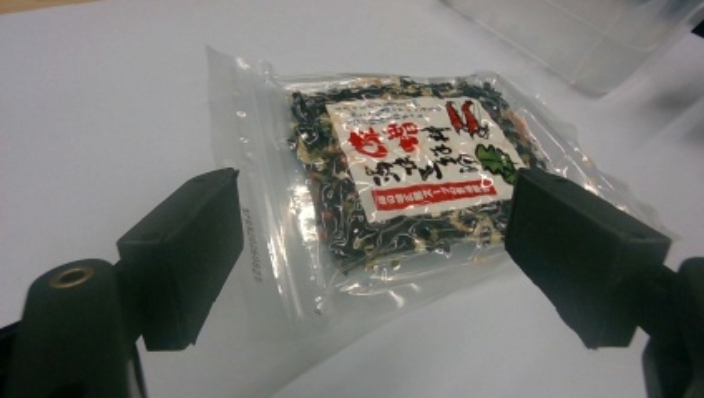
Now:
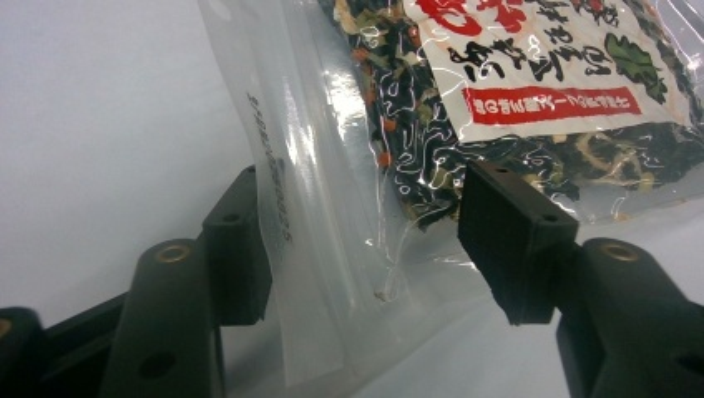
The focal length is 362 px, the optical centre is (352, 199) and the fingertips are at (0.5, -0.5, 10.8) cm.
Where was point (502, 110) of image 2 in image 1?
[397, 201]
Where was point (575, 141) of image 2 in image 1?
[448, 215]
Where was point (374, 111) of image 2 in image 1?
[318, 209]
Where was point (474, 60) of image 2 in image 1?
[380, 172]
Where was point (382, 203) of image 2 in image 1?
[320, 260]
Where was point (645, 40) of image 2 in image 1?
[507, 145]
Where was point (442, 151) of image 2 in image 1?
[358, 228]
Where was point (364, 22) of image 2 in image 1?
[315, 156]
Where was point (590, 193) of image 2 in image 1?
[457, 247]
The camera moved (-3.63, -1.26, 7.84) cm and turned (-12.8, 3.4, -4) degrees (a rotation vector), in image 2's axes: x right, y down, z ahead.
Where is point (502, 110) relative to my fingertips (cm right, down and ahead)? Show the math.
Match in image 1: (397, 201)
Lens distortion: small
With the camera's turn undone = (397, 201) rotated by (12.8, -3.4, 4) degrees = (379, 122)
Parallax in x = 379 - 502 = -123 px
Pixels from centre = 379 - 352 = 27 px
Depth = (focal length * move right - pixels from centre * move ahead) / parallax = (362 * (-3.63) - 27 * 7.84) / (-123) = (-1314.06 - 211.68) / (-123) = -1525.74 / (-123) = 12.4 cm
Right of the camera = (x - centre x) * depth / focal length = (502 - 352) * 12.4 / 362 = 5.1 cm
Down from the camera = (y - centre y) * depth / focal length = (110 - 199) * 12.4 / 362 = -3.0 cm
From the fingertips = (right, down, depth) - fingertips = (5.1, -3.0, 12.4) - (0.5, -0.5, 10.8) = (4.6, -2.5, 1.6) cm
Between the fingers? no
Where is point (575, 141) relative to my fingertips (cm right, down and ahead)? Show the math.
Match in image 1: (448, 215)
Lens distortion: small
With the camera's turn undone = (448, 215) rotated by (12.8, -3.4, 4) degrees = (428, 140)
Parallax in x = 428 - 575 = -147 px
Pixels from centre = 428 - 352 = 76 px
Depth = (focal length * move right - pixels from centre * move ahead) / parallax = (362 * (-3.63) - 76 * 7.84) / (-147) = (-1314.06 - 595.84) / (-147) = -1909.9 / (-147) = 13.0 cm
Right of the camera = (x - centre x) * depth / focal length = (575 - 352) * 13.0 / 362 = 8.0 cm
Down from the camera = (y - centre y) * depth / focal length = (141 - 199) * 13.0 / 362 = -2.1 cm
From the fingertips = (right, down, depth) - fingertips = (8.0, -2.1, 13.0) - (0.5, -0.5, 10.8) = (7.5, -1.6, 2.2) cm
Between the fingers? no
